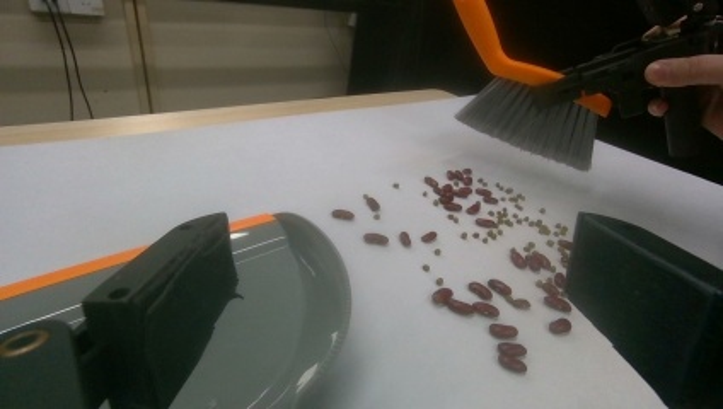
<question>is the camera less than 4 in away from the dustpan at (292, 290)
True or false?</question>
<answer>False.</answer>
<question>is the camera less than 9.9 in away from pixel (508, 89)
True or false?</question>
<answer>False.</answer>
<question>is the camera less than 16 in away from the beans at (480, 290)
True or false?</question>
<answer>True.</answer>
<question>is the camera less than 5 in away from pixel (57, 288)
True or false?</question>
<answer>False.</answer>
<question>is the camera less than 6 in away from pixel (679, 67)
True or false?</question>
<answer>False.</answer>
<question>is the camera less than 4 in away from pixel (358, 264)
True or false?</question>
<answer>False.</answer>
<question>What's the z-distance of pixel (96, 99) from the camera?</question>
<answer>47.0 in.</answer>
